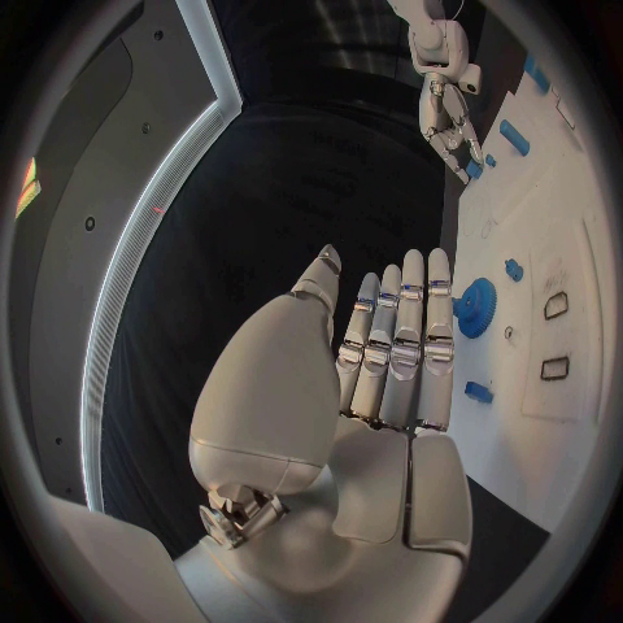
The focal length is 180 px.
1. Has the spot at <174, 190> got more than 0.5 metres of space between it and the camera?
Yes.
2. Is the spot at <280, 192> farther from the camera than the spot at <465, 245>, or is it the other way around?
The spot at <280, 192>.
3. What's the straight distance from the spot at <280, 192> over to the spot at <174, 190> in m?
~0.848 metres.
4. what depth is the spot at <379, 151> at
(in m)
~0.820 metres.
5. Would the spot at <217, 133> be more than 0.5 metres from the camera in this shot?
Yes.
